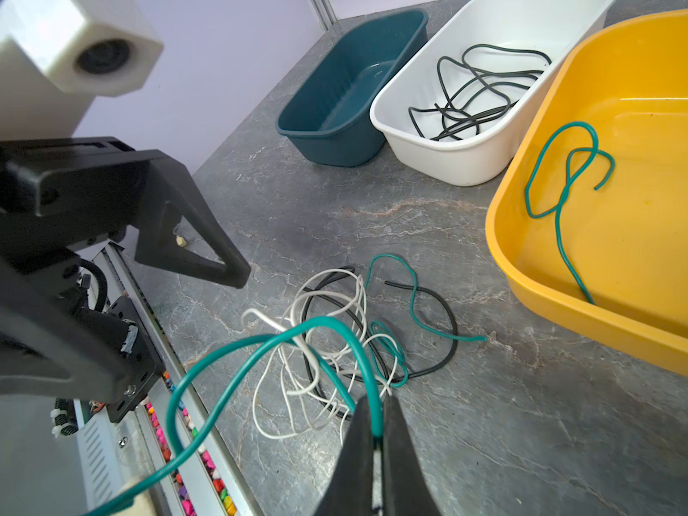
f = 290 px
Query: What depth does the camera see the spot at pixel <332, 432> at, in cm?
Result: From the viewpoint of this photo, the spot at pixel <332, 432> is 23.6 centimetres away.
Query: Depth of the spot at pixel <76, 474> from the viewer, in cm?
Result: From the viewpoint of this photo, the spot at pixel <76, 474> is 35.6 centimetres away.
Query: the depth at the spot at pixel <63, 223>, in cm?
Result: From the look of it, the spot at pixel <63, 223> is 15.8 centimetres from the camera.
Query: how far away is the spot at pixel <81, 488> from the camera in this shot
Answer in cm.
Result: From the look of it, the spot at pixel <81, 488> is 34.3 centimetres from the camera.
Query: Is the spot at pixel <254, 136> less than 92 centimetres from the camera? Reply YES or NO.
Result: YES.
